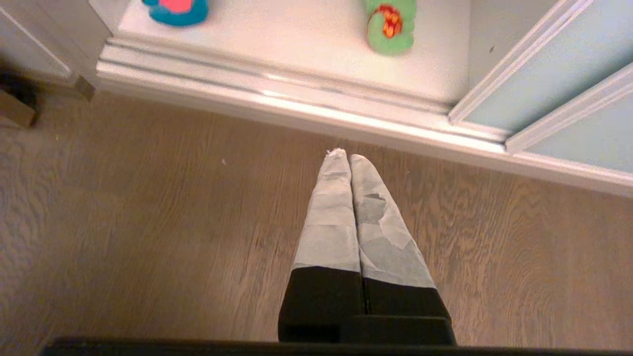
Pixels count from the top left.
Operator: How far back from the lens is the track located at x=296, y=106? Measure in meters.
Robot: Somewhere near 0.669 meters.
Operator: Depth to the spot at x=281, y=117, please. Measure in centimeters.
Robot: I'd say 70.0 centimeters.
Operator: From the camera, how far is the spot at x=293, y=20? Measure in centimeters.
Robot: About 70.9 centimeters.
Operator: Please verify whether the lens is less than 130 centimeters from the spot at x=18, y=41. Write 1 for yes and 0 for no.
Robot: 1
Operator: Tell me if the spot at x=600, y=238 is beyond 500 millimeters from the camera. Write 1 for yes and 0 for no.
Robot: 1
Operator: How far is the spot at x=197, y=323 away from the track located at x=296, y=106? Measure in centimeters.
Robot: Approximately 47.3 centimeters.
